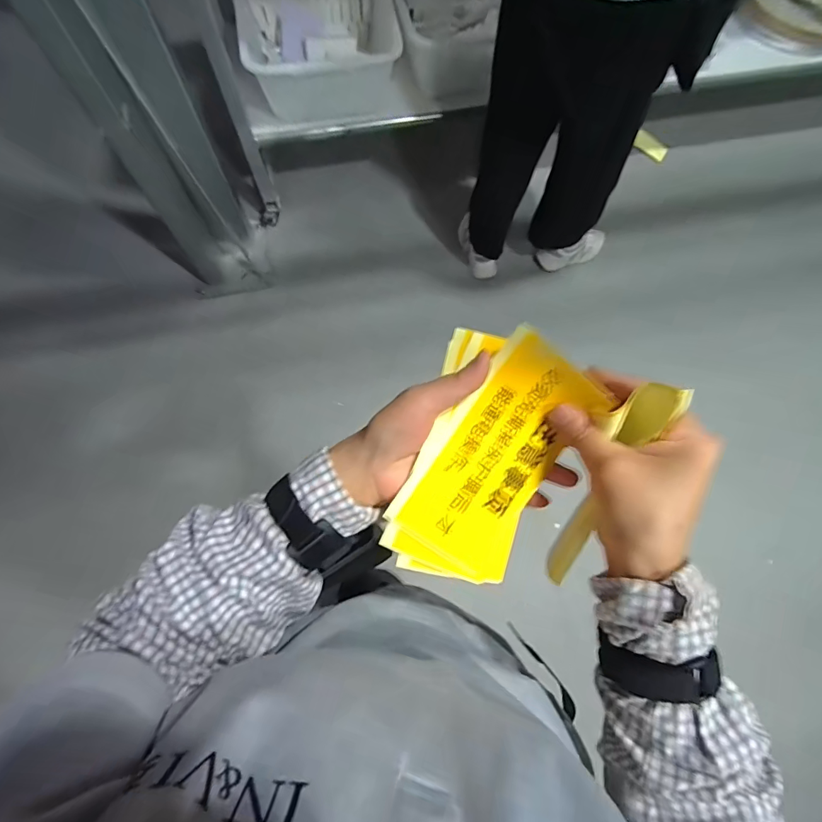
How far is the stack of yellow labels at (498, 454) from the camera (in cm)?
30.0
